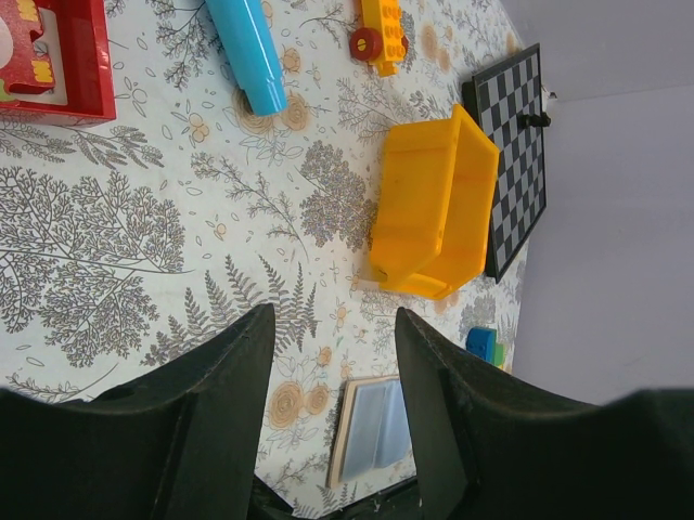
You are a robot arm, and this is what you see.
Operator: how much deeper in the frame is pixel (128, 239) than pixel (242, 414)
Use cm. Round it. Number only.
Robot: 14
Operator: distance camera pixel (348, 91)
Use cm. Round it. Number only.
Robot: 39
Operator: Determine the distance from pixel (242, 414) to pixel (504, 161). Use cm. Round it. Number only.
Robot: 65
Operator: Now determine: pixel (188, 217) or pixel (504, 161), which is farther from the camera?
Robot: pixel (504, 161)
